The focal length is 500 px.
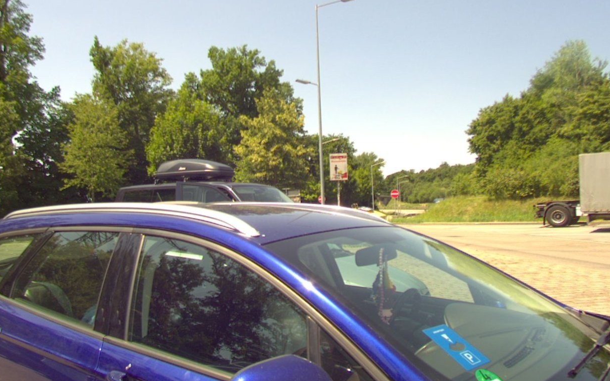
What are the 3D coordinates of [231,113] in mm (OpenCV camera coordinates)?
(-10974, -11082, 73325)

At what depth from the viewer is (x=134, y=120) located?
161ft

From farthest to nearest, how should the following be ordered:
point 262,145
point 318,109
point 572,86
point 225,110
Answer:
point 225,110, point 572,86, point 318,109, point 262,145

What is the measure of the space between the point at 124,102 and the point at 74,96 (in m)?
4.59

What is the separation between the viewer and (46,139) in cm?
3644

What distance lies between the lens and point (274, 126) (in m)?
24.3

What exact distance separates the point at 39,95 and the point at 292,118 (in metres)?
27.6

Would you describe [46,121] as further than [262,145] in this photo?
Yes

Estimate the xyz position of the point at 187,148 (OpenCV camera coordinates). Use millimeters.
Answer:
(-8134, -2817, 33664)

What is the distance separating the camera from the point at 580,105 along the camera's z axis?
4174 cm

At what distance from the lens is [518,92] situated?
5255cm

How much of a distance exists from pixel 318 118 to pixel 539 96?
1314 inches

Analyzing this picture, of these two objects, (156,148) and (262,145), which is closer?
(262,145)

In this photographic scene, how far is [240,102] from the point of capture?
234ft

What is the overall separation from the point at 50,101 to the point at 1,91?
457 inches

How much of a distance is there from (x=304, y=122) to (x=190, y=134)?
12.6 metres

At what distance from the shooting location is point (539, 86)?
2091 inches

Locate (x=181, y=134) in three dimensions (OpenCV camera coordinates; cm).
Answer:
(-883, -386, 3471)

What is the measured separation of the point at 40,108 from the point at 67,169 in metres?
6.41

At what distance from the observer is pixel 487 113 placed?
162ft

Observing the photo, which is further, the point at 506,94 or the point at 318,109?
the point at 506,94

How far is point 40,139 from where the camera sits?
120ft

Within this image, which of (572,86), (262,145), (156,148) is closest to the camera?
(262,145)
